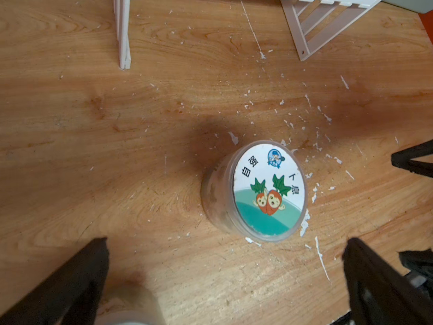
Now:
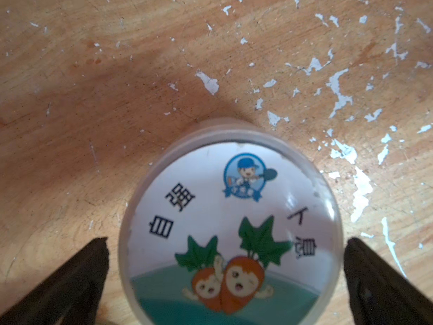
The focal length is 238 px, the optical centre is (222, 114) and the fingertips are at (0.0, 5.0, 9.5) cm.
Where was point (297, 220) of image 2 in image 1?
[292, 178]
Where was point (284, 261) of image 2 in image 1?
[288, 195]
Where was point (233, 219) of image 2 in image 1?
[270, 174]
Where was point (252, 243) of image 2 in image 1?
[277, 185]
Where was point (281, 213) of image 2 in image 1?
[286, 174]
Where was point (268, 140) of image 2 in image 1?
[281, 148]
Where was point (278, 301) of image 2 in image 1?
[286, 212]
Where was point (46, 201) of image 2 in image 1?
[127, 185]
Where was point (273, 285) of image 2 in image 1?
[285, 204]
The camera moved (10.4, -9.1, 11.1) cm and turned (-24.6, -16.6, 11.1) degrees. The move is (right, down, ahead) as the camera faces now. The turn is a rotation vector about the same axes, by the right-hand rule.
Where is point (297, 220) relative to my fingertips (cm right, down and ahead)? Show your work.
Match in image 1: (292, 178)
Lens distortion: small
Without the rotation = (292, 178) rotated by (24.6, 16.6, -11.1) degrees = (378, 51)
Parallax in y = 51 − 220 = -169 px
Pixels from centre = 51 − 114 = -63 px
Depth = (focal length × move down − pixels from centre × move ahead) / parallax = (238 × (-9.1) − (-63) × 11.1) / (-169) = (-2165.8 − (-699.3)) / (-169) = -1466.5 / (-169) = 8.7 cm
Right of the camera ≈ 2.7 cm
Down from the camera ≈ 3.6 cm
Offset = (right, down, depth) − fingertips = (2.7, 3.6, 8.7) − (0.0, 5.0, 9.5) = (2.7, -1.4, -0.8) cm
Between the fingers? maybe
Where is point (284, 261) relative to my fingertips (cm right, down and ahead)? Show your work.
Match in image 1: (288, 195)
Lens distortion: small
Without the rotation = (288, 195) rotated by (24.6, 16.6, -11.1) degrees = (373, 71)
Parallax in y = 71 − 261 = -190 px
Pixels from centre = 71 − 114 = -43 px
Depth = (focal length × move down − pixels from centre × move ahead) / parallax = (238 × (-9.1) − (-43) × 11.1) / (-190) = (-2165.8 − (-477.3)) / (-190) = -1688.5 / (-190) = 8.9 cm
Right of the camera ≈ 2.3 cm
Down from the camera ≈ 5.2 cm
Offset = (right, down, depth) − fingertips = (2.3, 5.2, 8.9) − (0.0, 5.0, 9.5) = (2.3, 0.2, -0.6) cm
Between the fingers? maybe
